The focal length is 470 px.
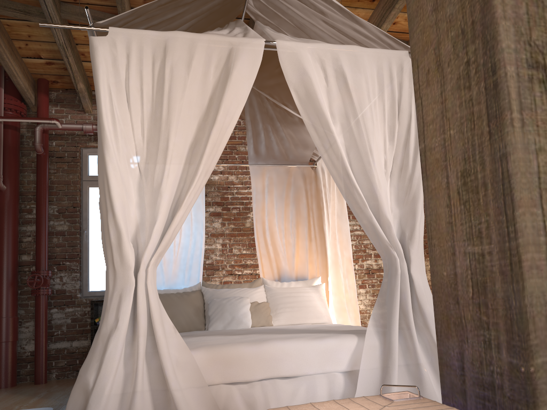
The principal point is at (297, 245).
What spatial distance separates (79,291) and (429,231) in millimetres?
5210

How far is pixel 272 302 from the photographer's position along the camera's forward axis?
435 centimetres

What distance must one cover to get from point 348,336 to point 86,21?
3.76 meters

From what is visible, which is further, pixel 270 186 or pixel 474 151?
pixel 270 186

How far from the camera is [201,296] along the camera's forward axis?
4.29 meters

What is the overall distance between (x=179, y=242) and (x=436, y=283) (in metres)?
3.73

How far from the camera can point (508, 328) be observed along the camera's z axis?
77cm

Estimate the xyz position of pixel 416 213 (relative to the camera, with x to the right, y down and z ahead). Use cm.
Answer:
(65, -17, 256)

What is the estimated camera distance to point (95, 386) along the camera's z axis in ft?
6.71

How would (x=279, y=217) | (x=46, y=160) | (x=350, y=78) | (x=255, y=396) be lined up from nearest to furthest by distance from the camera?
(x=255, y=396)
(x=350, y=78)
(x=279, y=217)
(x=46, y=160)

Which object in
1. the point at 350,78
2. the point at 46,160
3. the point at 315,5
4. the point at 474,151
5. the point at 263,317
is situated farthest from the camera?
the point at 46,160

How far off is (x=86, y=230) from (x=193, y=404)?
158 inches

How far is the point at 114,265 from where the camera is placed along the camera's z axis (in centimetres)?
220

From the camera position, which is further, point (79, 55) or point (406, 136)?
point (79, 55)

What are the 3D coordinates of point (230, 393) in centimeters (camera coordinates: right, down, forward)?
(-33, 73, 234)

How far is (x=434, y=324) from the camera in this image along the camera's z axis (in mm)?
2492

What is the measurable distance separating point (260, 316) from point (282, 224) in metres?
1.04

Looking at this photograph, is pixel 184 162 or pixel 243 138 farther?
pixel 243 138

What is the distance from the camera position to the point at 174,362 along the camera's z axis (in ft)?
7.37

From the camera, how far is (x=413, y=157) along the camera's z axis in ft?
8.62

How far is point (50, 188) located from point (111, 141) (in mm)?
3776

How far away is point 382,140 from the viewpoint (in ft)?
8.74

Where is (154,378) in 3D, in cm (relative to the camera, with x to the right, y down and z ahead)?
(-66, 62, 219)
